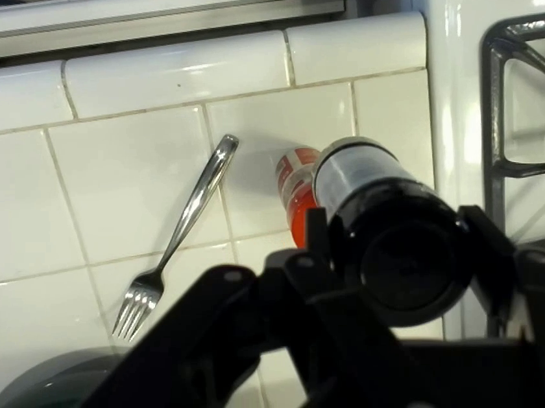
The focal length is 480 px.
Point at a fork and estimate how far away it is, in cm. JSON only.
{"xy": [189, 221], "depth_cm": 36.2}
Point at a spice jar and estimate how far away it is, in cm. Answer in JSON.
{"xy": [354, 171], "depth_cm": 18.6}
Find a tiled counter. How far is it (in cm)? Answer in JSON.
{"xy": [130, 182], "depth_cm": 35.4}
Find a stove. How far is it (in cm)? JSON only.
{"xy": [455, 90], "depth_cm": 37.5}
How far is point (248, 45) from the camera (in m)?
0.342
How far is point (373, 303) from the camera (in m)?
0.150
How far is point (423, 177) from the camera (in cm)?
38.8
